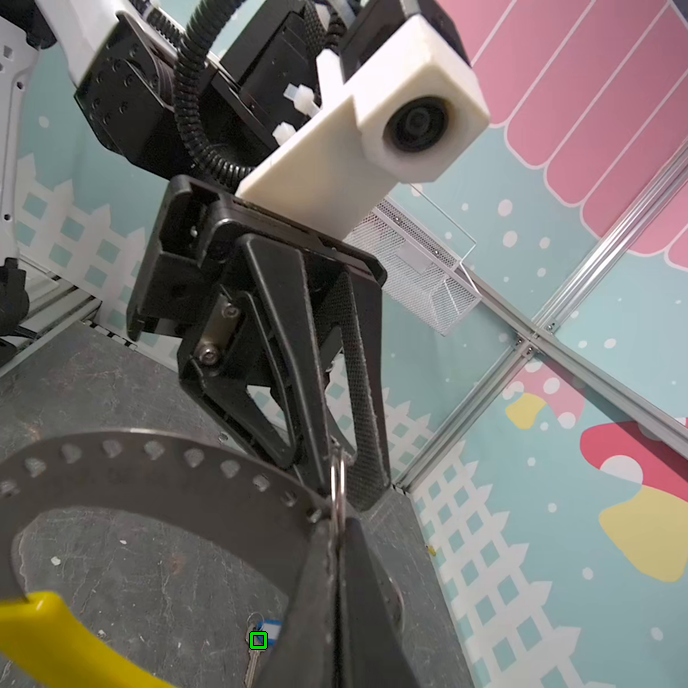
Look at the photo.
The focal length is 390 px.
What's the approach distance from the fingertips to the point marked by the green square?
15.9cm

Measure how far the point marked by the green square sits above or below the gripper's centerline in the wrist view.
36.0cm down

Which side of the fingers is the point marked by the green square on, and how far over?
7.8cm to the left

